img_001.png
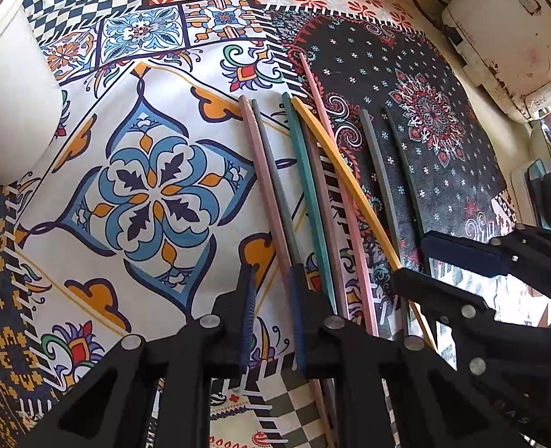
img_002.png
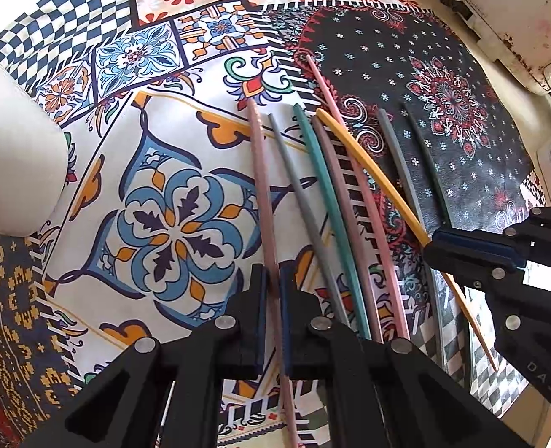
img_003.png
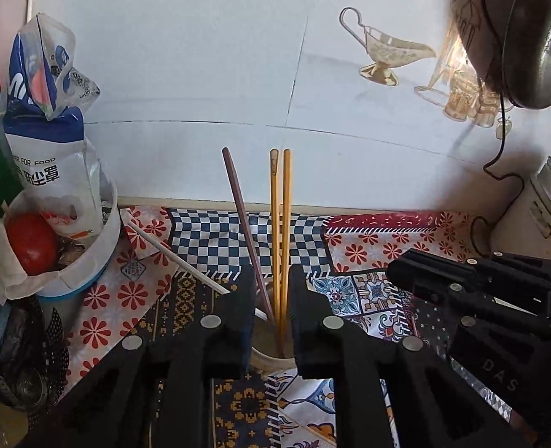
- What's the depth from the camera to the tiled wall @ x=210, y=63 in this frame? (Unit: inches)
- I'd estimate 9.0 in.
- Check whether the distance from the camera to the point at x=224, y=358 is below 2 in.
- nope
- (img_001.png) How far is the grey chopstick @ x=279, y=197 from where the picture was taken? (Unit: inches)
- It's about 5.5 in away.
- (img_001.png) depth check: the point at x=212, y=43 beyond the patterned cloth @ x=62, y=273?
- yep
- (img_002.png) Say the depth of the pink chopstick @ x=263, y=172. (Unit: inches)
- About 5.4 in.
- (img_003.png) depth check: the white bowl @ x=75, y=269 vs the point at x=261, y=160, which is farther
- The point at x=261, y=160 is the more distant one.
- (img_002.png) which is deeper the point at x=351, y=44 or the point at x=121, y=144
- The farther one is the point at x=351, y=44.
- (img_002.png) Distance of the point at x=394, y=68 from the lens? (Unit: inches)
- 6.6 in from the camera.
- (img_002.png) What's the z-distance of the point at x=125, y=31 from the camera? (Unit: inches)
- It's roughly 5.6 in from the lens.
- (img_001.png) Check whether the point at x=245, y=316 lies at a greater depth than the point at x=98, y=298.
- nope
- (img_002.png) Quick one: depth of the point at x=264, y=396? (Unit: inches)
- Estimated at 4.7 in.
